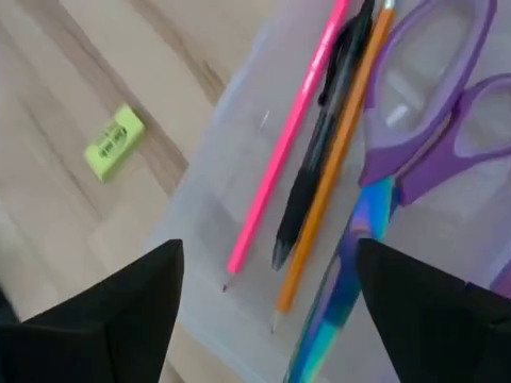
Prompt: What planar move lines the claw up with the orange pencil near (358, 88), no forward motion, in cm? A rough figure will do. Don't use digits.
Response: Five centimetres to the right and four centimetres up

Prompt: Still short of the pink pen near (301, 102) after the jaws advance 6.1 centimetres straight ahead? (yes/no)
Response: Yes

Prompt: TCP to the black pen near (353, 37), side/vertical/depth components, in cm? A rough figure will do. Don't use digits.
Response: Five centimetres to the right, seven centimetres up and nine centimetres forward

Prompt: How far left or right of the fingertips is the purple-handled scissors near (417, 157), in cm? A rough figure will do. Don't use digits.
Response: Seven centimetres to the right

